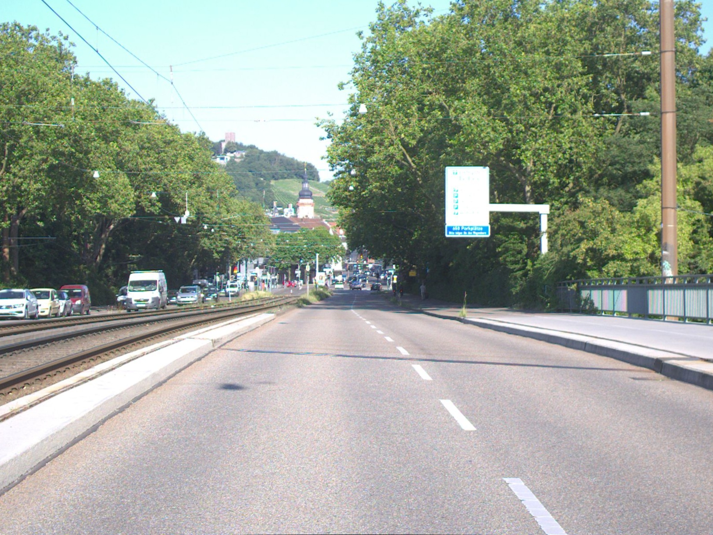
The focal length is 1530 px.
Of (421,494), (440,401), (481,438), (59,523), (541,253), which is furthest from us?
(541,253)

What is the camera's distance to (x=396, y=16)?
72.6 meters

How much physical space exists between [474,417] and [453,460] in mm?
3151

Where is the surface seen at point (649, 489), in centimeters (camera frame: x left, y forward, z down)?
(-194, 1009, 145)

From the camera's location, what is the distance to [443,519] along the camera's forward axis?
871cm

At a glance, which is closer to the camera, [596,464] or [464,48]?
[596,464]

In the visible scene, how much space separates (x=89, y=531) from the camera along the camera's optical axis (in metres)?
8.24

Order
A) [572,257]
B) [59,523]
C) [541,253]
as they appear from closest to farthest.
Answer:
[59,523]
[572,257]
[541,253]

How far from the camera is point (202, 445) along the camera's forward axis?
11.9 m

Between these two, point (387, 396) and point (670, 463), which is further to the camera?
point (387, 396)

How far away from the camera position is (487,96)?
70.1 meters

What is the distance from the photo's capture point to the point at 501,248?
3114 inches

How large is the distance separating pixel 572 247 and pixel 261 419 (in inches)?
1858

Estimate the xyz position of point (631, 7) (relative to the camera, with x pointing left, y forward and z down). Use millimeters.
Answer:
(-11896, 66178, -11186)

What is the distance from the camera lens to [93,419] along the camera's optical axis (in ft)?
41.8

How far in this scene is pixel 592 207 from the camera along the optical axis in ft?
195

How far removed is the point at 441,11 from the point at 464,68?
3569 millimetres

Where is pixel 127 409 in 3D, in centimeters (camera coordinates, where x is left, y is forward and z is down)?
(218, 1452, 134)

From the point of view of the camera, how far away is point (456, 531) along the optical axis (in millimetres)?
8295

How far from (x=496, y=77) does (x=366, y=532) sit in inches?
2484

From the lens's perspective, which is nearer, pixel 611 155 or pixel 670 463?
pixel 670 463

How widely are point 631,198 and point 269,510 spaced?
52316 mm

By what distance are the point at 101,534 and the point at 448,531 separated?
6.16ft
